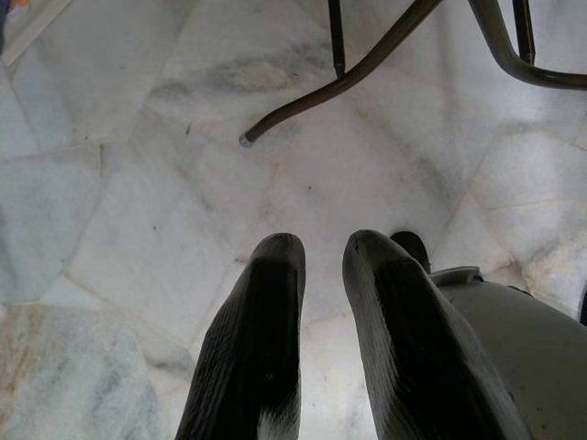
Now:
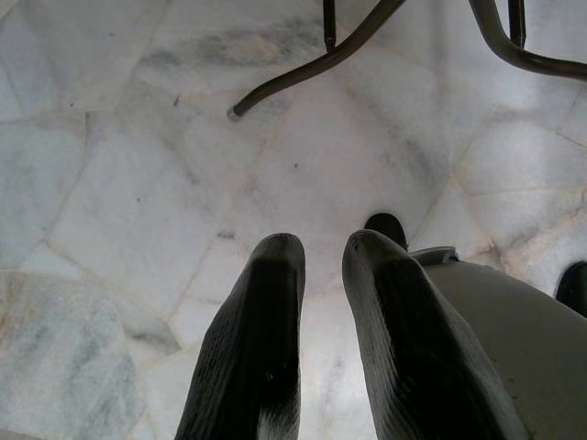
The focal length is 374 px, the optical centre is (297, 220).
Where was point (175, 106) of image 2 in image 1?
[187, 135]
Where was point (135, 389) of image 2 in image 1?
[158, 418]
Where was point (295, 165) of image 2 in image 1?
[309, 187]
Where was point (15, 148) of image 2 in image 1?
[32, 183]
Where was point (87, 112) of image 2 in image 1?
[101, 144]
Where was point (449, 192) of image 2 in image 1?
[465, 207]
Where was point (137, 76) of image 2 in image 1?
[148, 107]
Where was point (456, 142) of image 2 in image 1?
[469, 158]
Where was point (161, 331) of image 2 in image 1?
[182, 358]
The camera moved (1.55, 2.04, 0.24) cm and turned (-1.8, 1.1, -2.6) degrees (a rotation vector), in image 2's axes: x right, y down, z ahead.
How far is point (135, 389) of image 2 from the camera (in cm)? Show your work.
In image 1: (158, 418)
Lens distortion: small
Without the rotation = (158, 418) rotated by (1.8, -1.1, 2.6) degrees = (143, 398)
Parallax in y = 398 - 389 = 9 px, too small to triangulate
Estimated depth ≈ 73.3 cm
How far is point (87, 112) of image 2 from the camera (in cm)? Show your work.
In image 1: (101, 144)
Lens distortion: small
Without the rotation = (101, 144) rotated by (1.8, -1.1, 2.6) degrees = (94, 122)
Parallax in y = 122 - 112 = 10 px
Pixels from centre = 122 - 220 = -98 px
Depth = (focal length * move down - pixels from centre * move ahead) / parallax = (374 * 2.04 - (-98) * 0.24) / 10 = (762.96 - (-23.52)) / 10 = 786.48 / 10 = 78.6 cm
